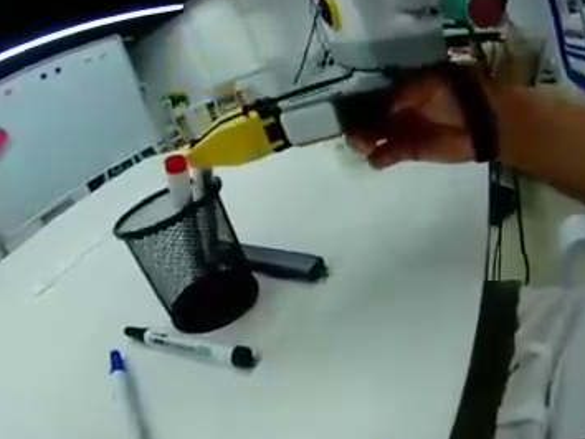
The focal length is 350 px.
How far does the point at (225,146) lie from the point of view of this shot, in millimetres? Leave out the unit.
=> 204
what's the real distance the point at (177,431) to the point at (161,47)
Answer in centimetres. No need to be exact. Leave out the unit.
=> 653
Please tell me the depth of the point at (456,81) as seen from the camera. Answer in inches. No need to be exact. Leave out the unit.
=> 8
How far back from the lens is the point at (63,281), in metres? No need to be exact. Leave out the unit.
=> 0.45
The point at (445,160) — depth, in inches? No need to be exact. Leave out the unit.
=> 10
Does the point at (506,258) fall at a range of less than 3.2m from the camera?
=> Yes.
